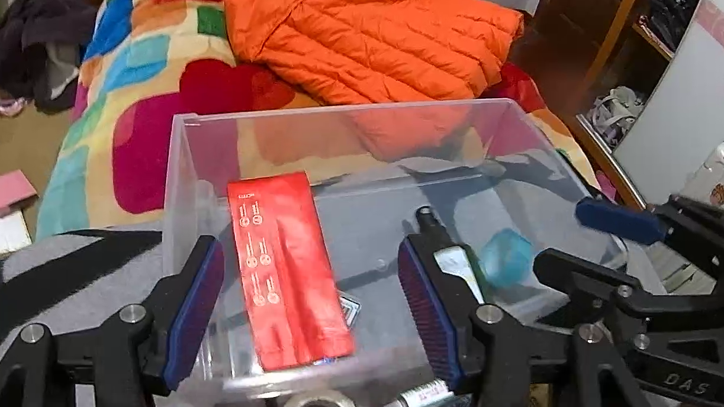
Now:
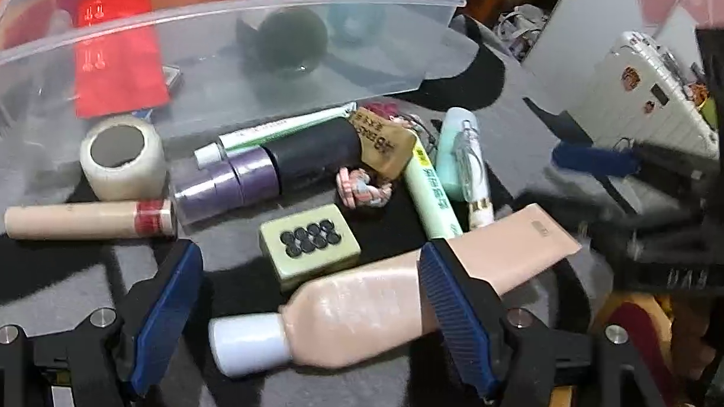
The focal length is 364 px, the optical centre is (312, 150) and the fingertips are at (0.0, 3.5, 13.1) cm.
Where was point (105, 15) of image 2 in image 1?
[263, 219]
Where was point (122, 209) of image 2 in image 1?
out of view
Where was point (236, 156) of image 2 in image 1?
out of view
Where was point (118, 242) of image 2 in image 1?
out of view
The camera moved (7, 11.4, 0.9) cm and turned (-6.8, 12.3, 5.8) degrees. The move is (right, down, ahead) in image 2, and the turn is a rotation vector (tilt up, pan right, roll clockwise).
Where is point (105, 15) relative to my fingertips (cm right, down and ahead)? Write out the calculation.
Match in image 1: (263, 219)
Lens distortion: too large to triangulate
Depth ≈ 20.7 cm
Right of the camera ≈ -14.2 cm
Down from the camera ≈ -9.3 cm
Offset = (right, down, depth) − fingertips = (-14.2, -9.3, 20.7) − (0.0, 3.5, 13.1) = (-14.2, -12.8, 7.6) cm
Is that point where the fingertips would close? no
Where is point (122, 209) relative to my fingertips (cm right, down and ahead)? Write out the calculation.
Match in image 1: out of view, so can't triangulate
Depth ≈ 13.3 cm
Right of the camera ≈ -7.8 cm
Down from the camera ≈ 2.4 cm
Offset = (right, down, depth) − fingertips = (-7.8, 2.4, 13.3) − (0.0, 3.5, 13.1) = (-7.8, -1.1, 0.2) cm
Is that point where the fingertips would close? no
